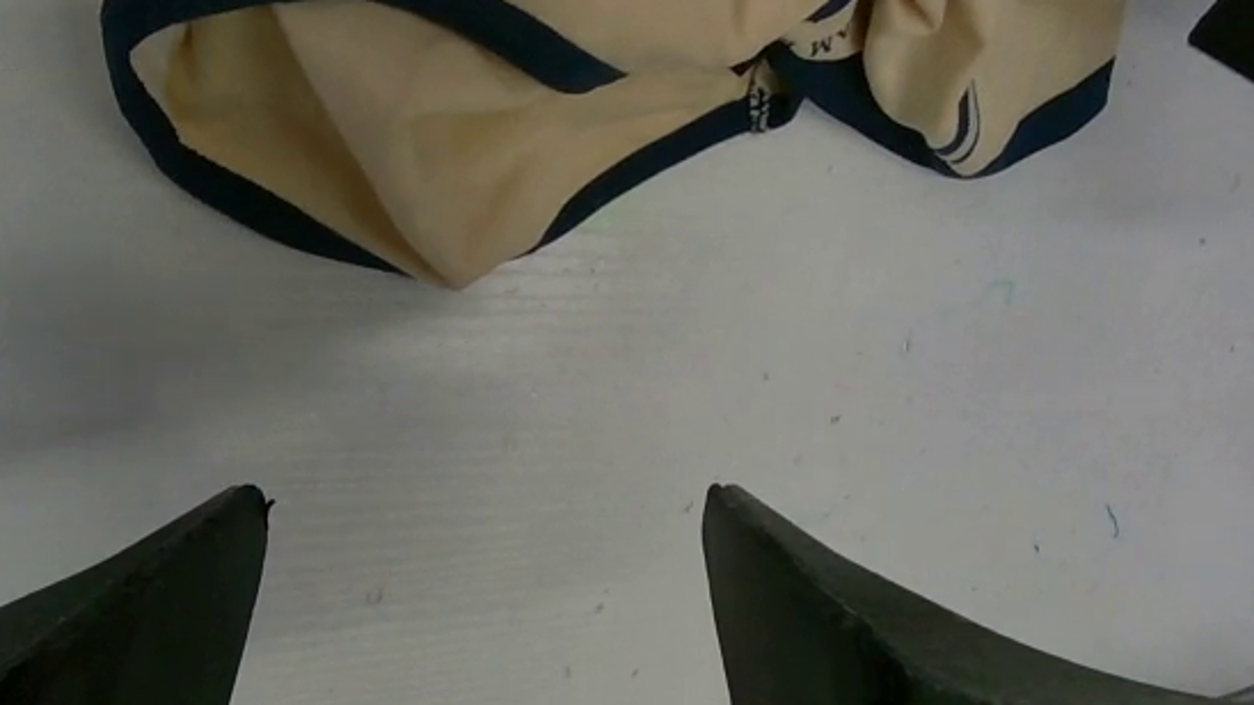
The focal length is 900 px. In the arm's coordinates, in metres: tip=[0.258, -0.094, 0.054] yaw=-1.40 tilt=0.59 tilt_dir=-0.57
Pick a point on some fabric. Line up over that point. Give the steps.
Fabric: pixel (417, 24)
Where the gripper would land: (404, 386)
Error right in the picture: about -0.005 m
Error up in the picture: about 0.073 m
Picture right, in the arm's axes = (cos(yaw), sin(yaw)) = (cos(-1.40), sin(-1.40)) = (0.170, -0.985)
Picture up, in the arm's axes = (-sin(yaw), cos(yaw)) = (0.985, 0.170)
Move = error right * picture right + error up * picture up = -0.005 * (0.170, -0.985) + 0.073 * (0.985, 0.170) = (0.071, 0.017) m
Goal = tip + move = (0.258, -0.094) + (0.071, 0.017) = (0.329, -0.077) m
Length of the move = sqrt(0.071^2 + 0.017^2) = 0.073 m
Already lined up (within 0.02 m)? 0.073 >= 0.02, so no
